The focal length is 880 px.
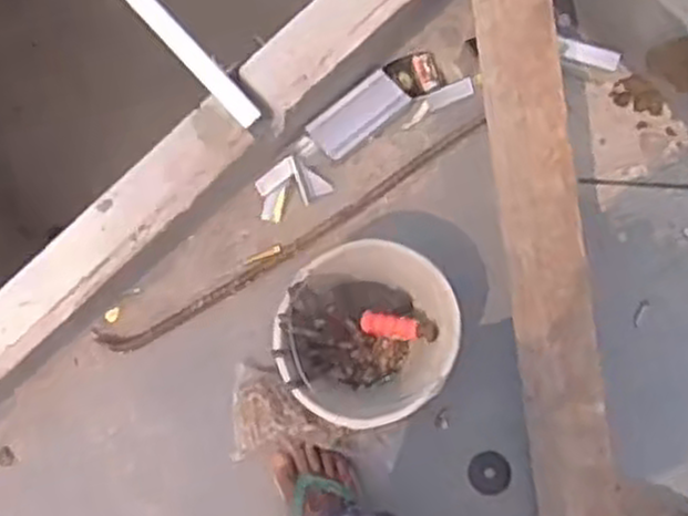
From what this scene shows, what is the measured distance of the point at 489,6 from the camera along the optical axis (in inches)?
46.49

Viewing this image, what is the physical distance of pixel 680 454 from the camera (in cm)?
135.2

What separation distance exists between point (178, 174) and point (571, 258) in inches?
21.19

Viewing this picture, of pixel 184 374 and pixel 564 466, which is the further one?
pixel 184 374

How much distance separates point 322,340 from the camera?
125.1cm

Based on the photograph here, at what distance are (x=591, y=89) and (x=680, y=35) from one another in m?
0.186

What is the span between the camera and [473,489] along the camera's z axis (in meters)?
1.322

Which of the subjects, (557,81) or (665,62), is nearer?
(557,81)

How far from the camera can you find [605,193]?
1.401 meters

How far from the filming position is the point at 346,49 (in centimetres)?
125.3

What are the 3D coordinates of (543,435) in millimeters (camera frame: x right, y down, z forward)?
(260, 231, 1198)

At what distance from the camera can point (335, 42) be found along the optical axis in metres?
1.244

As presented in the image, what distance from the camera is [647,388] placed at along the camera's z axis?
1.361 metres

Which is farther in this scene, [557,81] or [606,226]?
[606,226]

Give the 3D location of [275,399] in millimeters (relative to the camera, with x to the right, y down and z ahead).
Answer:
(-100, 200, 1275)

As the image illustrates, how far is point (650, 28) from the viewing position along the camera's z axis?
1291mm

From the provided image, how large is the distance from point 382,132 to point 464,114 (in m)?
0.132

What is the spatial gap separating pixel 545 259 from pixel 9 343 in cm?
72.8

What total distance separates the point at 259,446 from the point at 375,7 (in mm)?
654

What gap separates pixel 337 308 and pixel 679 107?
61.7 cm

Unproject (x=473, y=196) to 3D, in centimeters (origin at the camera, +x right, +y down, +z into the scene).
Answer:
(20.2, -9.8, 139.0)
